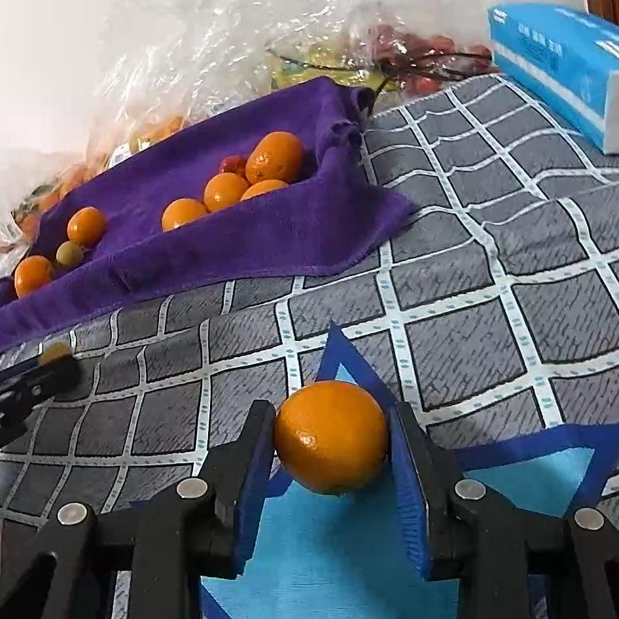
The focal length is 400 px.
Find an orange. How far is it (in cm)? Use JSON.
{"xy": [331, 435], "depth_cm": 10.3}
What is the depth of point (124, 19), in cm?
31.7
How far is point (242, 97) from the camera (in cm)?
35.9
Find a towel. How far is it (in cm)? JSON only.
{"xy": [218, 232], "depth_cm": 19.9}
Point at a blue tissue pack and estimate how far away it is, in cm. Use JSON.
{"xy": [584, 74], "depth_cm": 16.1}
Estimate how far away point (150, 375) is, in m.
0.185
